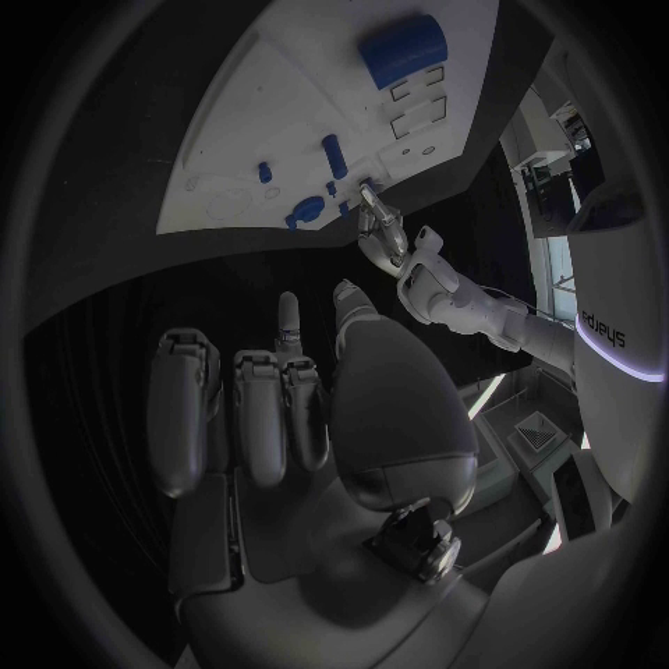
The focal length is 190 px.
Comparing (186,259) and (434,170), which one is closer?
(186,259)

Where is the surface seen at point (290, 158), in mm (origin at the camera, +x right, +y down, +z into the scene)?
(-42, -152, 167)

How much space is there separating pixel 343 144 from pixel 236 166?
11.9 cm

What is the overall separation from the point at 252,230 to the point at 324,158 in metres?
0.19

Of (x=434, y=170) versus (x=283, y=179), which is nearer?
(x=283, y=179)

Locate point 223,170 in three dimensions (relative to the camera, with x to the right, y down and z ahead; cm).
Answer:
(-10.1, -12.4, 13.6)

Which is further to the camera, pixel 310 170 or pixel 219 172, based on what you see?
pixel 310 170

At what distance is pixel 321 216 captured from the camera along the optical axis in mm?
403

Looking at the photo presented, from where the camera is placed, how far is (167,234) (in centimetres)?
19.0

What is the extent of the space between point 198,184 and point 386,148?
25.1 centimetres

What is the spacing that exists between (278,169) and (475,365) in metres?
1.49

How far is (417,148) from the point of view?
0.725ft

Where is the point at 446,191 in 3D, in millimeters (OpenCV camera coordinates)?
(401, -389, 499)

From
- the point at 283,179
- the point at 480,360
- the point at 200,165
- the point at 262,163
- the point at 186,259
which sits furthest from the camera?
the point at 480,360

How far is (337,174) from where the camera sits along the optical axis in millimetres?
167

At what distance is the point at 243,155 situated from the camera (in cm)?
13.2

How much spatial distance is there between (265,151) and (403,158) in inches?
9.10

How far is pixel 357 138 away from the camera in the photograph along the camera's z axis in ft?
0.56

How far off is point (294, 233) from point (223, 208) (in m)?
0.24

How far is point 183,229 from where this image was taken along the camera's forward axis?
0.20m

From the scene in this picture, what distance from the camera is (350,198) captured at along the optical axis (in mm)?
364

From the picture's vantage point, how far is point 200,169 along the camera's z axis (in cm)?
11.7

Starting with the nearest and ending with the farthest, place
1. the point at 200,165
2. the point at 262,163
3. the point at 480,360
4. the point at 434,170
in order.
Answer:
the point at 200,165, the point at 262,163, the point at 434,170, the point at 480,360
